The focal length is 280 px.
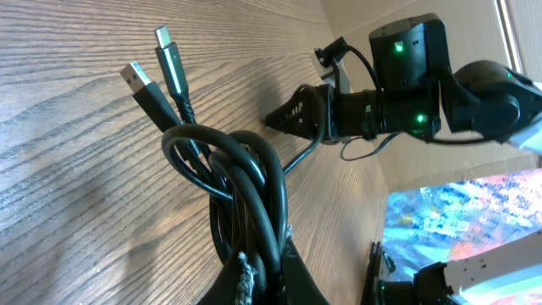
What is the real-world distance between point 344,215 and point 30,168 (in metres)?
0.516

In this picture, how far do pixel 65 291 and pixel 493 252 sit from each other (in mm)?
531

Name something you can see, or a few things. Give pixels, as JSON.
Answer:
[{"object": "cables", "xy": [255, 173]}]

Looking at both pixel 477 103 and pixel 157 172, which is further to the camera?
pixel 477 103

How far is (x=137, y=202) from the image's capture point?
0.684 ft

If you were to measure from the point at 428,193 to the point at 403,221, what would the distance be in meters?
0.153

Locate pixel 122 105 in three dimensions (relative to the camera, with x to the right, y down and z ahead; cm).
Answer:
(-11.9, -3.8, 21.9)

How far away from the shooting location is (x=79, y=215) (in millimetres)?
174

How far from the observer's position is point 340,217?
548 mm

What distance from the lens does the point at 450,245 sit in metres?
1.032

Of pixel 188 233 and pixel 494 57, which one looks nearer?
pixel 188 233

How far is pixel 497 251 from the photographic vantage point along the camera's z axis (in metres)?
0.412

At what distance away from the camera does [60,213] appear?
166 mm

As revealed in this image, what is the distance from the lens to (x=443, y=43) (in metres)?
0.269

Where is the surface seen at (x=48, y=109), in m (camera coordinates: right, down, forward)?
(-0.144, -0.028, 0.175)

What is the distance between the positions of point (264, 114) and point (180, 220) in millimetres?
213

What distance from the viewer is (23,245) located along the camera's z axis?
14.9 centimetres

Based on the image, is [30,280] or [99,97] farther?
[99,97]
